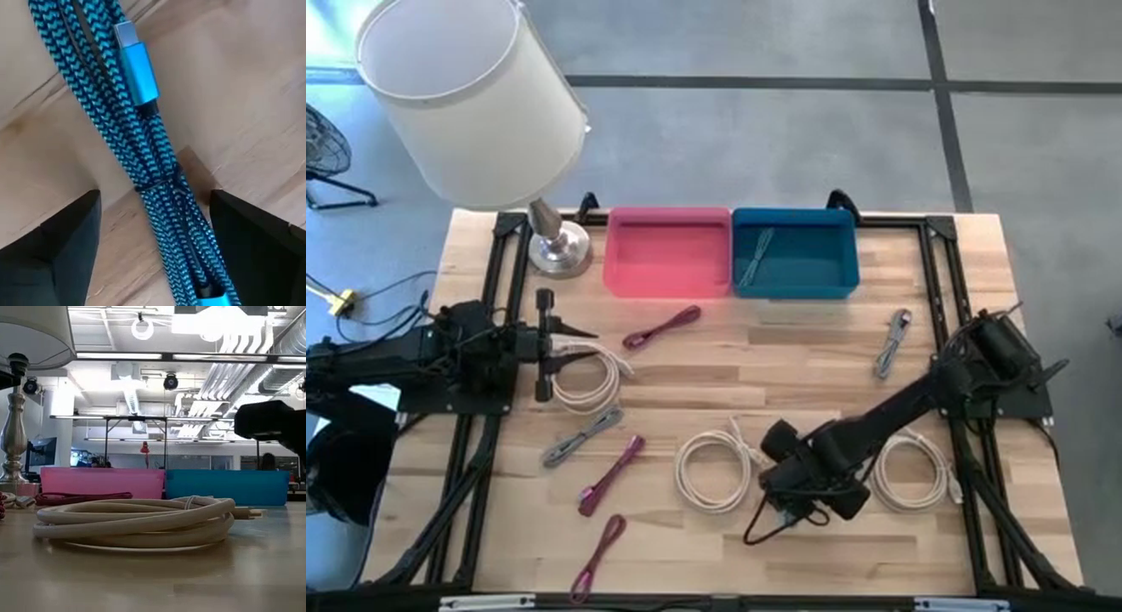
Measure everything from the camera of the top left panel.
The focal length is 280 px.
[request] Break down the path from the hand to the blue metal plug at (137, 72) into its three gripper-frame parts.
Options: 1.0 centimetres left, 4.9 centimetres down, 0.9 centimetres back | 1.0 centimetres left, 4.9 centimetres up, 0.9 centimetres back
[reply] 1.0 centimetres left, 4.9 centimetres up, 0.9 centimetres back
